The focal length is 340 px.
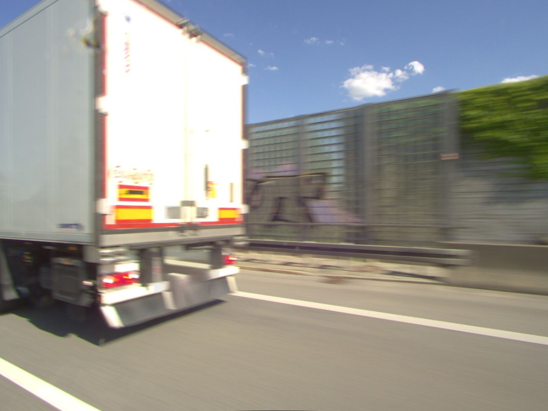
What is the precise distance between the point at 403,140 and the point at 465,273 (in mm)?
3911

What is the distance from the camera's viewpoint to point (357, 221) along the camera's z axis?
9437mm

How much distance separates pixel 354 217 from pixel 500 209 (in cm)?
350

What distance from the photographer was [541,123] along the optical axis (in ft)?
25.2

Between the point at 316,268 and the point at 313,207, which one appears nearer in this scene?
the point at 316,268

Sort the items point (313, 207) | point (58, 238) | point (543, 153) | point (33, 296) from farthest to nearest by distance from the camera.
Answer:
point (313, 207), point (543, 153), point (33, 296), point (58, 238)

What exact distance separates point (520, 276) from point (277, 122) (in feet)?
17.5

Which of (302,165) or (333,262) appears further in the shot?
(302,165)

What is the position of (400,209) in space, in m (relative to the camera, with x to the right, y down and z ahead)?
(3.31, 0.09, 8.83)

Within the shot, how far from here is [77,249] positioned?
482cm

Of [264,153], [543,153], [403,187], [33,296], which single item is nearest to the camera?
[33,296]

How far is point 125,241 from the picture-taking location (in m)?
3.28

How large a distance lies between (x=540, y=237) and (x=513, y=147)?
210cm

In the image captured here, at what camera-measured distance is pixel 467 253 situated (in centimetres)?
682

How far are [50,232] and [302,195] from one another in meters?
7.17

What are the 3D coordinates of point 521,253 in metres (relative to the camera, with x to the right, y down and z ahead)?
(4.69, 0.88, 6.37)

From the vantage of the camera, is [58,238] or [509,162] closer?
[58,238]

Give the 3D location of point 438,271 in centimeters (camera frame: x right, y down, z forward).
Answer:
(384, 149, 784)

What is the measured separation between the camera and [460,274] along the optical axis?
22.4ft

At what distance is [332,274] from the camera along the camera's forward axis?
313 inches

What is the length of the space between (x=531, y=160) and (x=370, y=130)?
375 cm

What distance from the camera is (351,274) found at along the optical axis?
785 centimetres

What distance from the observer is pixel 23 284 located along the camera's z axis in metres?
4.77
